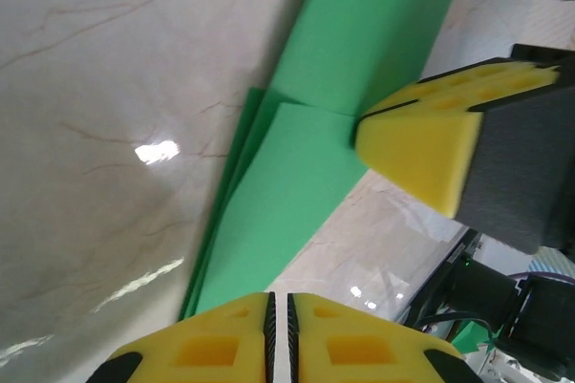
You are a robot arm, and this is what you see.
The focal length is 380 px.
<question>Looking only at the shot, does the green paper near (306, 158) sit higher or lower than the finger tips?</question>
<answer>Higher.</answer>
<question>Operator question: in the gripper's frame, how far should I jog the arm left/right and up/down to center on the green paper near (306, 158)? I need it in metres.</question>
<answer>right: 0.008, up: 0.025</answer>
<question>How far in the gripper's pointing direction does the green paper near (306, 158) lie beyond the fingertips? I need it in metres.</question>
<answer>0.038</answer>
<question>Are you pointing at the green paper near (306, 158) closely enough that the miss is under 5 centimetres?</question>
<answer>Yes.</answer>
